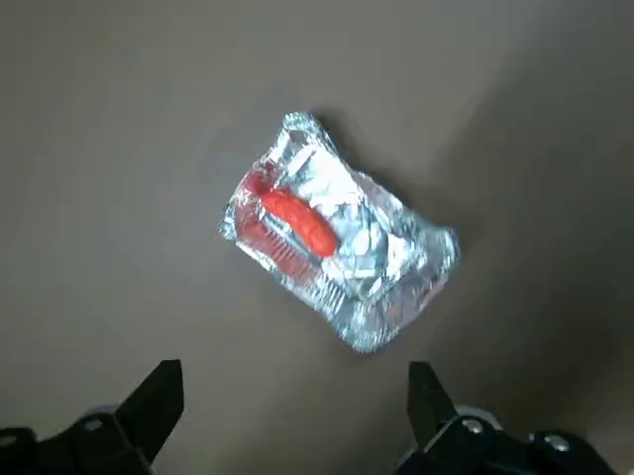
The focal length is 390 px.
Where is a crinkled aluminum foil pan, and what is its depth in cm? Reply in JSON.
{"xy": [390, 269], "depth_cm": 42.2}
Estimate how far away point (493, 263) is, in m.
0.43
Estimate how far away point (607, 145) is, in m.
0.39
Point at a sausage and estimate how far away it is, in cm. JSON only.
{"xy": [296, 220], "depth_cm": 42.6}
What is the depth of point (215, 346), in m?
0.49
